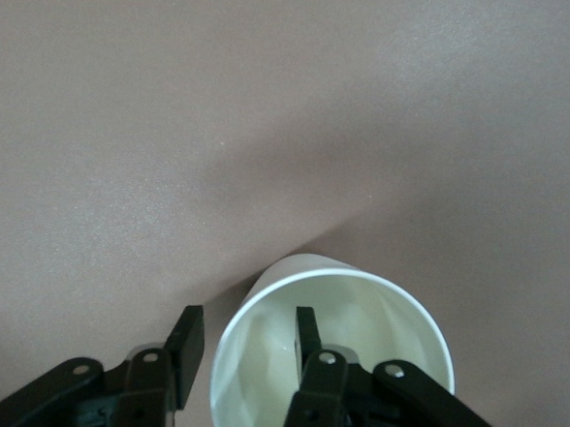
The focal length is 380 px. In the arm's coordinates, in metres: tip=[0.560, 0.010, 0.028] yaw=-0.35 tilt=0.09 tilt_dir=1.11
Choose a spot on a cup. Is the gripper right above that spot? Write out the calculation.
Cup: pixel (366, 315)
Spot straight below the gripper: (249, 332)
Error right in the picture ≈ 0.059 m
Error up in the picture ≈ 0.002 m
Picture right, in the arm's axes = (cos(yaw), sin(yaw)) = (cos(-0.35), sin(-0.35)) = (0.939, -0.343)
Picture up, in the arm's axes = (-sin(yaw), cos(yaw)) = (0.343, 0.939)
Move = error right * picture right + error up * picture up = 0.059 * (0.939, -0.343) + 0.002 * (0.343, 0.939) = (0.056, -0.018) m
Target = tip + move = (0.560, 0.010) + (0.056, -0.018) = (0.616, -0.008) m
Distance to move = sqrt(0.056^2 + (-0.018)^2) = 0.059 m
Lined up (within 0.02 m)? 0.059 >= 0.02, so no
